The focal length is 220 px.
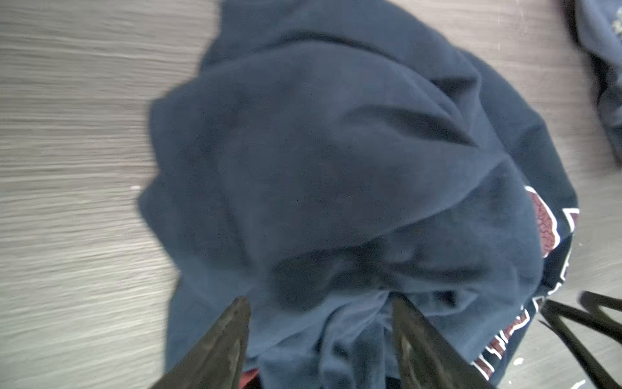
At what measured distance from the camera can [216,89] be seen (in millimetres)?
140

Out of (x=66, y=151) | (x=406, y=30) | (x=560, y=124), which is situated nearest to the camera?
(x=66, y=151)

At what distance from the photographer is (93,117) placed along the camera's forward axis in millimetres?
130

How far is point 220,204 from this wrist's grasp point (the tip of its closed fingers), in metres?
0.09

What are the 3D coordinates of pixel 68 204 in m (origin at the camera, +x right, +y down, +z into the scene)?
(-0.148, 0.010, 0.129)

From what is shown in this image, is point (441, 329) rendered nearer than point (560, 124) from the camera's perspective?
Yes

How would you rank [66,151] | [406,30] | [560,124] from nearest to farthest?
[66,151] < [406,30] < [560,124]

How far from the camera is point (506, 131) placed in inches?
8.09

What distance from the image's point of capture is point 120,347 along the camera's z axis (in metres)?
0.14

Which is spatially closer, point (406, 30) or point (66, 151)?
point (66, 151)

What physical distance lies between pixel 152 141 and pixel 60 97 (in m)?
0.05

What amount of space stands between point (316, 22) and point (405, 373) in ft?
0.60

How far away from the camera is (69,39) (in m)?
0.12

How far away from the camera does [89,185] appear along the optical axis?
131 mm

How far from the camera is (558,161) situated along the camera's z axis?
0.698 ft

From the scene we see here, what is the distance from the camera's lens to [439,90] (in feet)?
0.57

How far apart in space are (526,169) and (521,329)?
14.8 centimetres

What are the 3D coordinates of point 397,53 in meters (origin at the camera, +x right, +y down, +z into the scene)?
(0.061, -0.094, 0.164)

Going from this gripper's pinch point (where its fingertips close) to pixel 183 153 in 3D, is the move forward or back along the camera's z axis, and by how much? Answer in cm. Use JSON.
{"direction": "forward", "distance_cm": 4.8}

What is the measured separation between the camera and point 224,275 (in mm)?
146

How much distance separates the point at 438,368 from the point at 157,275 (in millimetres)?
162

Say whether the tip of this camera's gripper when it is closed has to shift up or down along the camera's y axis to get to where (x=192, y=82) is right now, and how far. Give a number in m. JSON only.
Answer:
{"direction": "up", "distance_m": 0.114}

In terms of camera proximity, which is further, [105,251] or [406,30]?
[406,30]

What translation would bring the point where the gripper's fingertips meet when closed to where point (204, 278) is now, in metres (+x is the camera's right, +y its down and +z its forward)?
(-0.074, 0.006, 0.051)

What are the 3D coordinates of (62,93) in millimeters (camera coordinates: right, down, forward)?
(-148, -51, 126)

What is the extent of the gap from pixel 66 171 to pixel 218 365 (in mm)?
145
